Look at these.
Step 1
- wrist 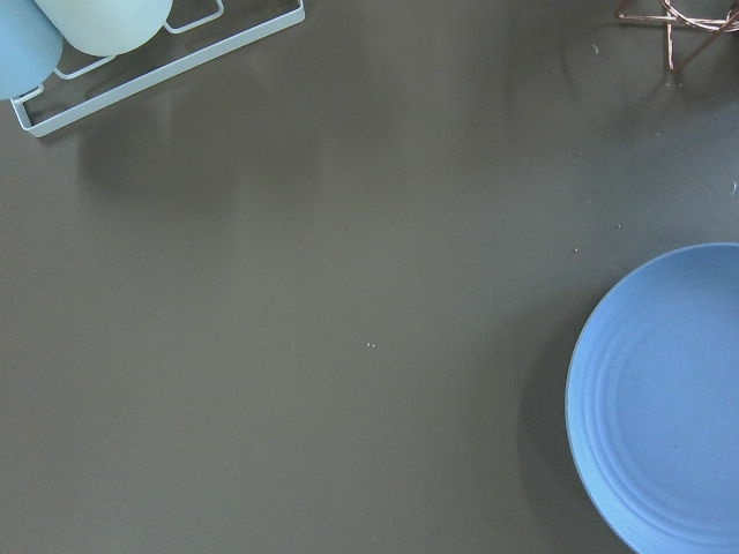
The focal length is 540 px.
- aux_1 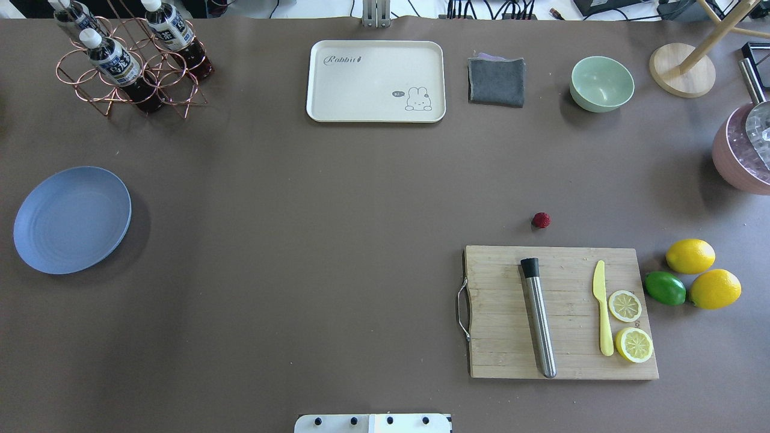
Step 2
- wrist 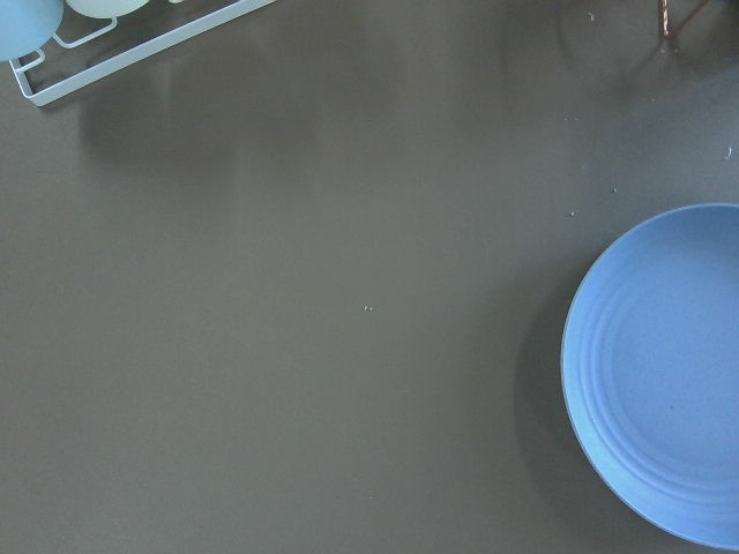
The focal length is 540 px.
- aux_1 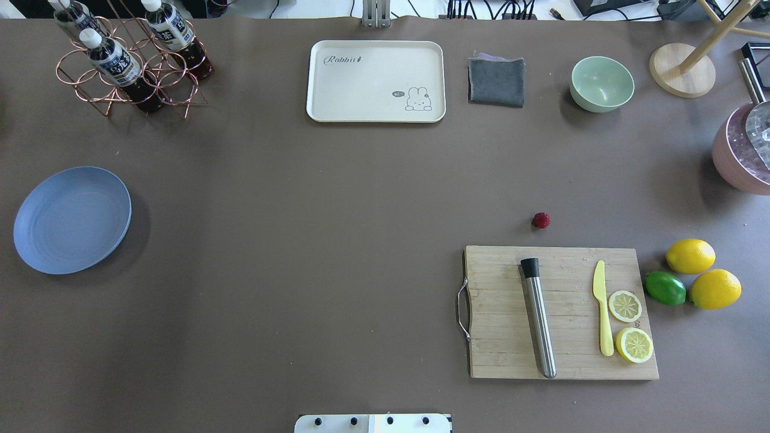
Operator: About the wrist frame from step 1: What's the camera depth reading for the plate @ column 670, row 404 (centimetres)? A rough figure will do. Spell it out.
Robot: thirty-seven centimetres
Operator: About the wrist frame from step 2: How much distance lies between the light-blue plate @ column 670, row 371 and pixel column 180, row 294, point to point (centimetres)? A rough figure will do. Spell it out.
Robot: thirty-five centimetres
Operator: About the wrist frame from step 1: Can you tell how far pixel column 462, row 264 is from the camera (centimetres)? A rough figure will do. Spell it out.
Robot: thirty-nine centimetres
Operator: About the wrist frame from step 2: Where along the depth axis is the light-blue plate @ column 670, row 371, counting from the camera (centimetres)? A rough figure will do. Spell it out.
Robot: thirty-seven centimetres
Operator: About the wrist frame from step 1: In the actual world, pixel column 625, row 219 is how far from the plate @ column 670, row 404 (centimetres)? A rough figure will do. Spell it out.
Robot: thirteen centimetres
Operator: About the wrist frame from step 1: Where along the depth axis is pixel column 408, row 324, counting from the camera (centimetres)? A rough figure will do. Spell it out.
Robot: thirty-eight centimetres
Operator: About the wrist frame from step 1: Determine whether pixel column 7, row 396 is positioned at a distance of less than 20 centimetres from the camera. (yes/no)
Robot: no
